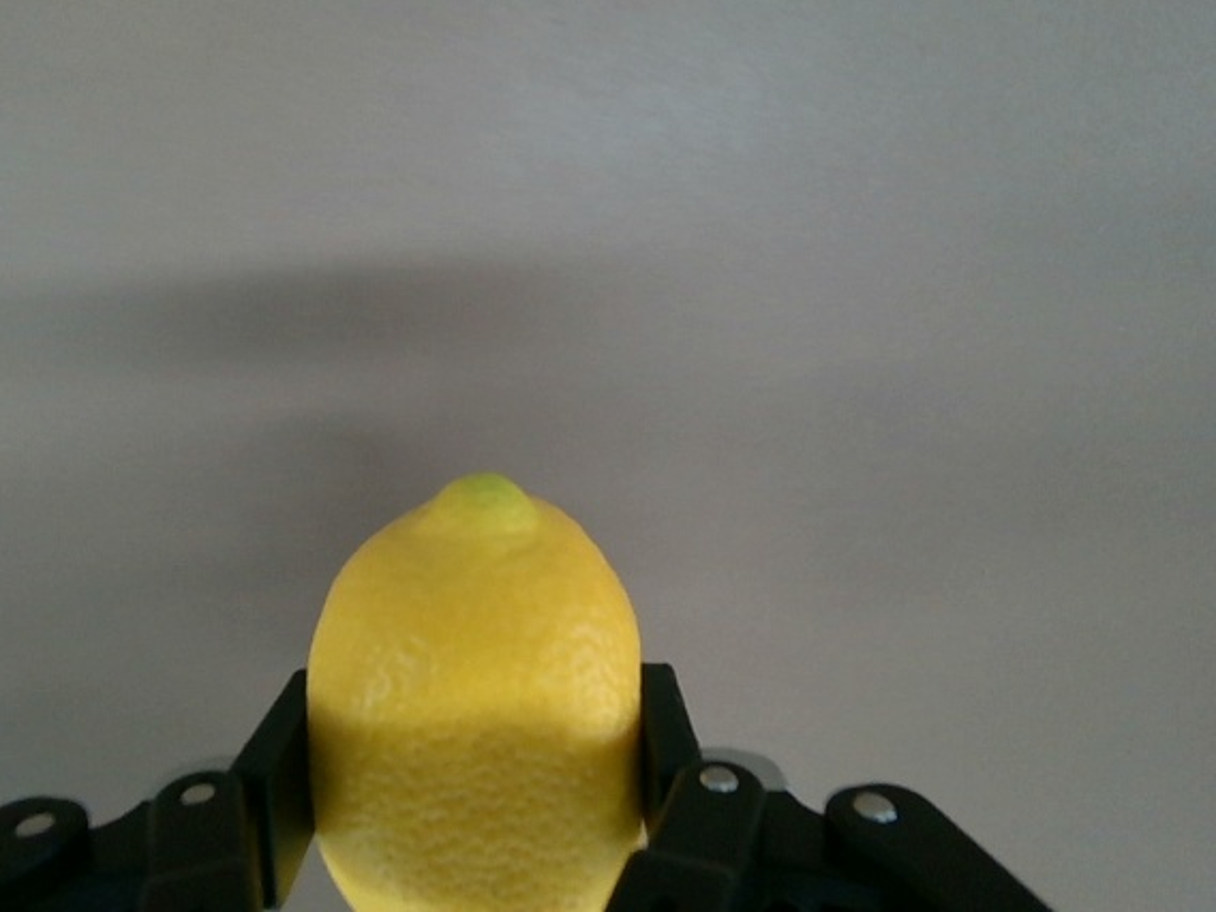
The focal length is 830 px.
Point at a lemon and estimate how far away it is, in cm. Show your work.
Pixel: (476, 656)
Edges: (309, 692), (639, 692)
Size in pixels = 639 - 309 = 330 px
True size ≈ 6.0 cm
Depth = focal length × true size / size in pixels = 830 × 6.0 / 330 = 15.1 cm
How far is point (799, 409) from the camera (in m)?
0.292
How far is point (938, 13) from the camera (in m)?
0.262
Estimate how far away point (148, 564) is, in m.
0.297
